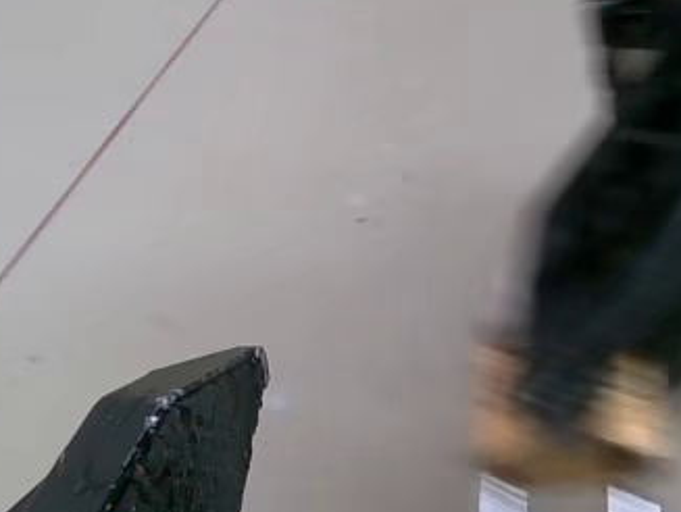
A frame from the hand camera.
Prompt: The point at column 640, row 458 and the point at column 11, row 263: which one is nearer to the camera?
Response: the point at column 640, row 458

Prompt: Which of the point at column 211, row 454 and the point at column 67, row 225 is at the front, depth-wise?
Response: the point at column 211, row 454

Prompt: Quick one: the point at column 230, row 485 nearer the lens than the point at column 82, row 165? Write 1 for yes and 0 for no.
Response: 1

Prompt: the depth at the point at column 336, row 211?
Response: 11.0 in

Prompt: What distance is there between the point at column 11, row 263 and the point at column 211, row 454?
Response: 7.9 in

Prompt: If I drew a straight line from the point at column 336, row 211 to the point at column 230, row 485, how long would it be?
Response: 7.6 in

